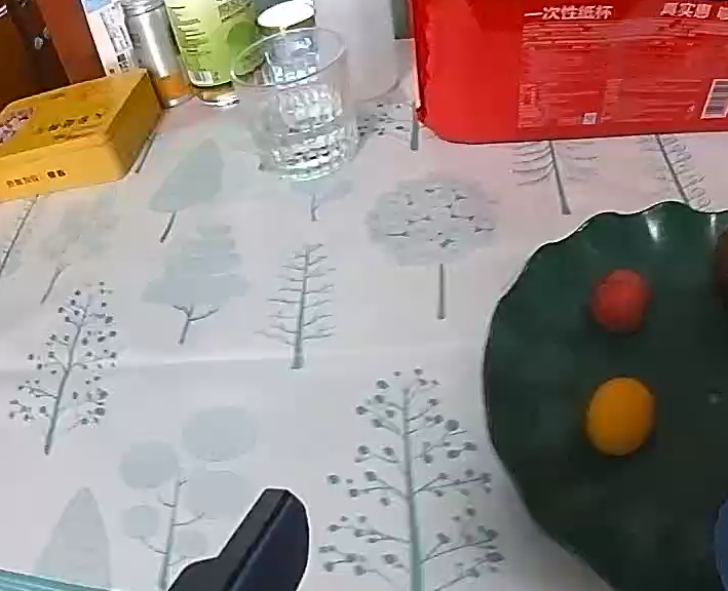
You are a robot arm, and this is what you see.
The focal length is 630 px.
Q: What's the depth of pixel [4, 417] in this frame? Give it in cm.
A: 36.8 cm
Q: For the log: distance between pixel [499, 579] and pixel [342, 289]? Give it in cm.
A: 19.3 cm
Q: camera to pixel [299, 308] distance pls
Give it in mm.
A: 377 mm
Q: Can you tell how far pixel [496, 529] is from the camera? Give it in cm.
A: 27.2 cm
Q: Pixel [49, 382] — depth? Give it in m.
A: 0.377 m
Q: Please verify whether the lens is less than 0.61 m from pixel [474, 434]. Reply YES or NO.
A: YES
